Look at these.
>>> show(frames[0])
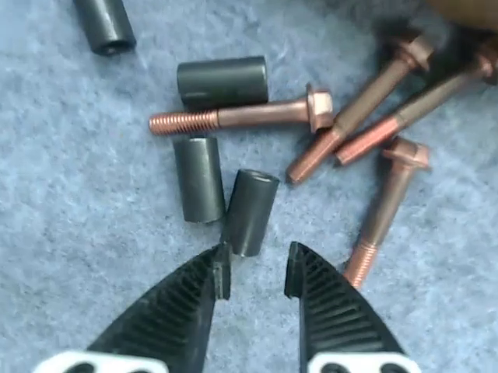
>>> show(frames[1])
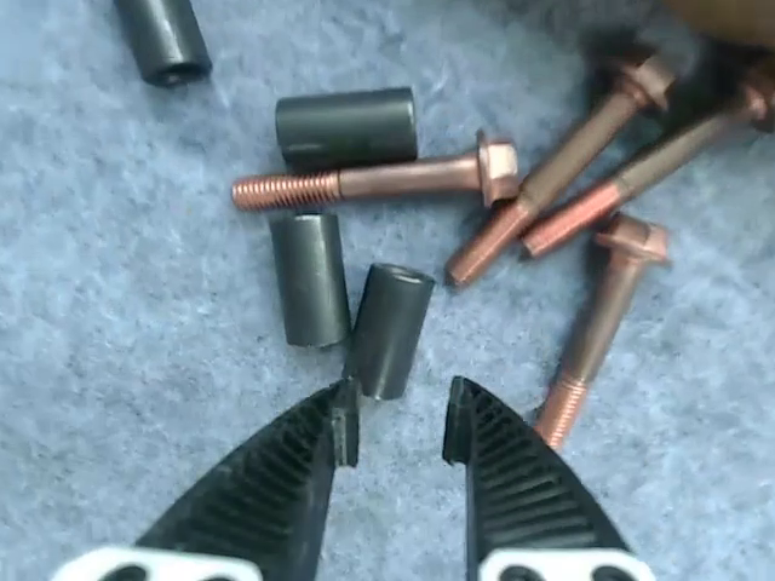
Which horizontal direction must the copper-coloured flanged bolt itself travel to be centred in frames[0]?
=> left
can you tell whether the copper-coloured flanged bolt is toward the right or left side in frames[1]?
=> right
